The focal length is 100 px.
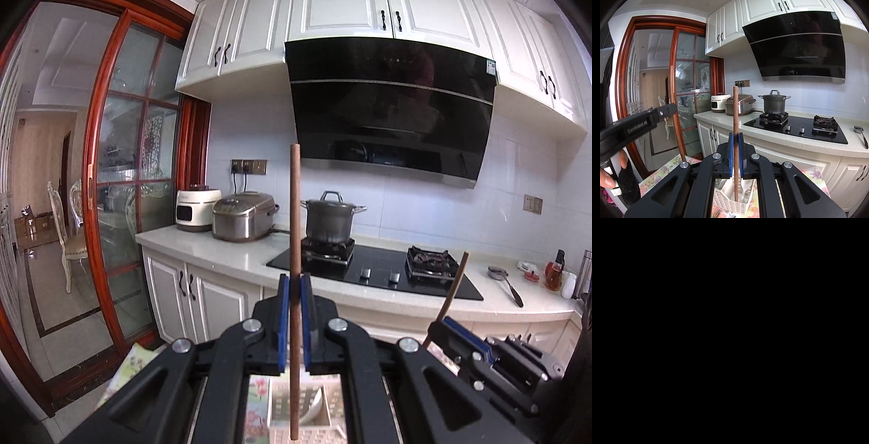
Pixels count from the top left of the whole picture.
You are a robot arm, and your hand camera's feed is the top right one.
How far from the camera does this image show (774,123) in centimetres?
79.2

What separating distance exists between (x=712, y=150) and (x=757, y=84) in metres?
0.998

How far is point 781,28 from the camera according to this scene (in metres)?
0.592

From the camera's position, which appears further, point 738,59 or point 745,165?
point 738,59

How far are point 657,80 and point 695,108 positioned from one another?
15.447ft

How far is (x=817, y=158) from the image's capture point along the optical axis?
40.6 cm

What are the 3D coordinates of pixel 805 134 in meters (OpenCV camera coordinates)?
(0.440, 0.150, 0.532)

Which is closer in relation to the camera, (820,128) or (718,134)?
(820,128)

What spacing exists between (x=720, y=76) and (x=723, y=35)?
713mm

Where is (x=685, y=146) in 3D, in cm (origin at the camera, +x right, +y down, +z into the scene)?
(-75.3, 54.1, 139.7)

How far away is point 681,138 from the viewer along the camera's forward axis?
1272mm

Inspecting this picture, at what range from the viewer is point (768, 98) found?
0.804 metres

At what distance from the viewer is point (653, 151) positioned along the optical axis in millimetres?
1586

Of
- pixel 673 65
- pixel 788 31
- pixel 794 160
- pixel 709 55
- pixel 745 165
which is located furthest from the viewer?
pixel 709 55

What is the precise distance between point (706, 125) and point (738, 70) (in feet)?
2.891

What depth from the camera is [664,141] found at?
6.994ft

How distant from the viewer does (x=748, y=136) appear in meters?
0.738
